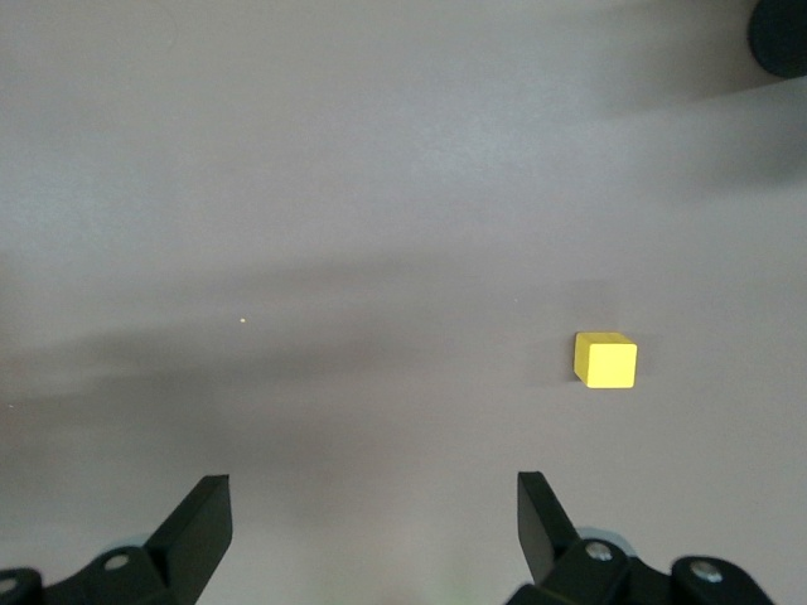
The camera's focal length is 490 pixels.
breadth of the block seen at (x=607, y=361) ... 6.3 cm
